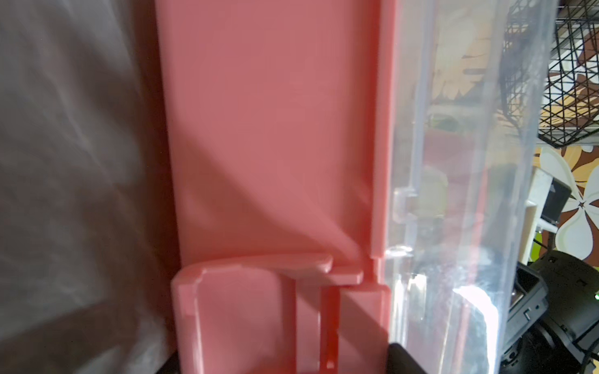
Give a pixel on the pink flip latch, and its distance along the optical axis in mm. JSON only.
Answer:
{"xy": [250, 336], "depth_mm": 76}

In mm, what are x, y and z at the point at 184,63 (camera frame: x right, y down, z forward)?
(-30, -29, 71)

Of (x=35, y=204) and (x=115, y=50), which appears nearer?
(x=35, y=204)

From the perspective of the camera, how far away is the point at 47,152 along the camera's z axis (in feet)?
0.204

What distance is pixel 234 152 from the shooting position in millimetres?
74

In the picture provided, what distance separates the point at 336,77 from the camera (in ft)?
0.241

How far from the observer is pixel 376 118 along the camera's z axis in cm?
7.5

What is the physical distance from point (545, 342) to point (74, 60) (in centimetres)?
34.2

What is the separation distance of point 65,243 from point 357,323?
81mm

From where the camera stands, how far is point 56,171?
64 millimetres

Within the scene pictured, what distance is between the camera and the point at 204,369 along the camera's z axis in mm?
75

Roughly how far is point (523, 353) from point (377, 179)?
0.853ft

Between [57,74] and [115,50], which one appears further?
[115,50]

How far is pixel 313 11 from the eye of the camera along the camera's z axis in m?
0.071

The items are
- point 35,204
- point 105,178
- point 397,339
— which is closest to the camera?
point 35,204

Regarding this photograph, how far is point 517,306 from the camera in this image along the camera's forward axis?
0.551ft

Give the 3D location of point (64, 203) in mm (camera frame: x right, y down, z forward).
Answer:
(-59, 4, 66)

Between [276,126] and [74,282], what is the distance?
0.066 metres
